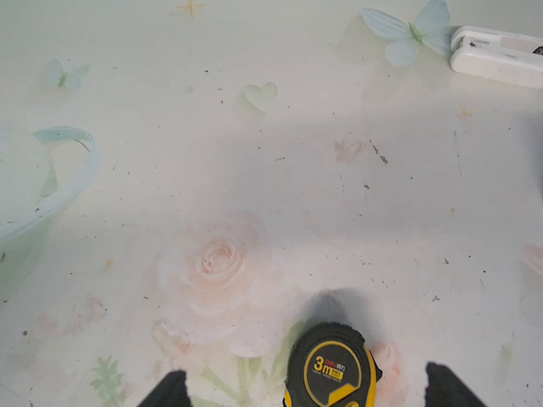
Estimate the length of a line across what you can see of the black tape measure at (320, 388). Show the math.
Actual size ≈ 6.0 cm
Edges: (285, 385), (375, 394)
Apparent size = √((375 - 285)² + (394 - 385)²) = 90 px
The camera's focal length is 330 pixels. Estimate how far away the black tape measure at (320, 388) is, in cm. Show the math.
Distance from the camera = focal length · actual size / apparent size = 330 · 6.0 / 90 = 22.0 cm
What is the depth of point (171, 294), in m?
0.27
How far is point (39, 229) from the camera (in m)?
0.28
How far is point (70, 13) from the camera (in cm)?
36.2
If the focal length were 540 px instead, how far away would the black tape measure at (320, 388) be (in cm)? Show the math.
Distance from the camera = focal length · actual size / apparent size = 540 · 6.0 / 90 = 36.0 cm
